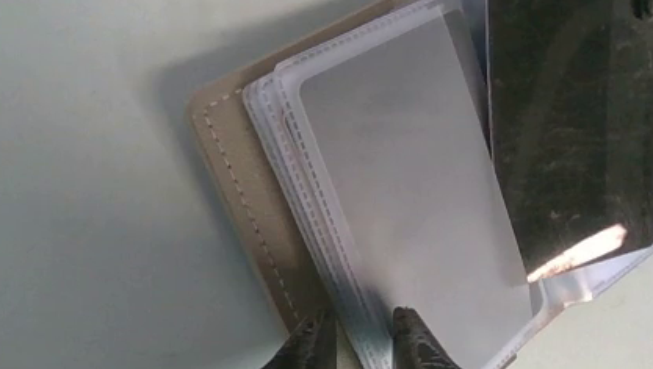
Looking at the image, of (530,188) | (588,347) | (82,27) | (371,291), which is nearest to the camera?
(82,27)

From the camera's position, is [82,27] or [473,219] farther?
[473,219]

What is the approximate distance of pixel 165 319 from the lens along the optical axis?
13.4cm

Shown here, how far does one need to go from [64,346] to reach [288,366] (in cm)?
4.6

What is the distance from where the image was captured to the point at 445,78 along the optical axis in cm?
15.9

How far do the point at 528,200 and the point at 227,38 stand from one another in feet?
0.277

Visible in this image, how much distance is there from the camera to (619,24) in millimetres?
166

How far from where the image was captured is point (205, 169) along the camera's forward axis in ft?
0.455

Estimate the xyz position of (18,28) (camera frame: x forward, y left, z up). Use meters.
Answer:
(0.121, 0.053, 0.026)

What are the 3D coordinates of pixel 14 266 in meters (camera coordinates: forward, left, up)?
(0.119, 0.054, -0.015)

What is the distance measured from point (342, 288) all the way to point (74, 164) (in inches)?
2.33

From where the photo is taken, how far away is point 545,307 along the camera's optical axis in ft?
0.590

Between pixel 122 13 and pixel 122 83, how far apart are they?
0.013 metres

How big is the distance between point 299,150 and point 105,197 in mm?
38

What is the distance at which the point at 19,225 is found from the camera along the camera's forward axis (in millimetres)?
120

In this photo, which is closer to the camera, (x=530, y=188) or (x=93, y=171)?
(x=93, y=171)

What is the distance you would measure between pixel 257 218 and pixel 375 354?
42 millimetres

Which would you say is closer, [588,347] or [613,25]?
[613,25]

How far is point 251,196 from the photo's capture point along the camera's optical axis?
0.139 m

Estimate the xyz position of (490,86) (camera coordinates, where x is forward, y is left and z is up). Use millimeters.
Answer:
(163, -40, 24)

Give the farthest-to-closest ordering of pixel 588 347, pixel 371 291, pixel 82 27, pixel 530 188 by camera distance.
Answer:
pixel 588 347 > pixel 530 188 > pixel 371 291 > pixel 82 27

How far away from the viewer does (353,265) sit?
0.146m

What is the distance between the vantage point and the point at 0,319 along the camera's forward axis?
11.8 centimetres
